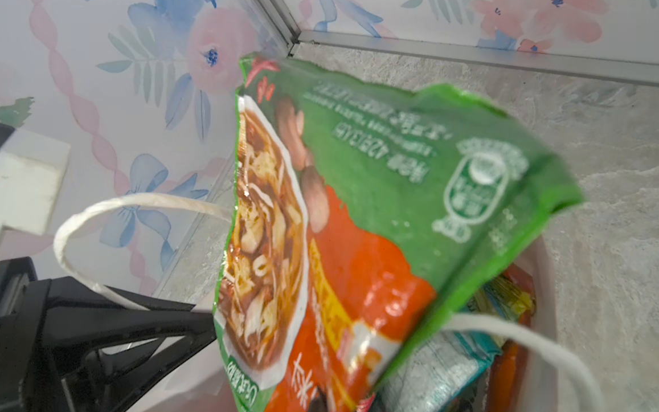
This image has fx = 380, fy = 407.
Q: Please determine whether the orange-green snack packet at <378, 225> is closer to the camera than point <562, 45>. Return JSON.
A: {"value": true}
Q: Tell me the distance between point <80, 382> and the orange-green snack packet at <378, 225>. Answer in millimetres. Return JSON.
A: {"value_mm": 183}
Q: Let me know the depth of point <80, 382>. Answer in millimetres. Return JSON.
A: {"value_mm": 185}
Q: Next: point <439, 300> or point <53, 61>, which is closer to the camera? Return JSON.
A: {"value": "point <439, 300>"}
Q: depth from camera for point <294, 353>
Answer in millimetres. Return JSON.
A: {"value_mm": 103}
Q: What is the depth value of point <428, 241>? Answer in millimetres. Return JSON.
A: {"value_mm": 72}
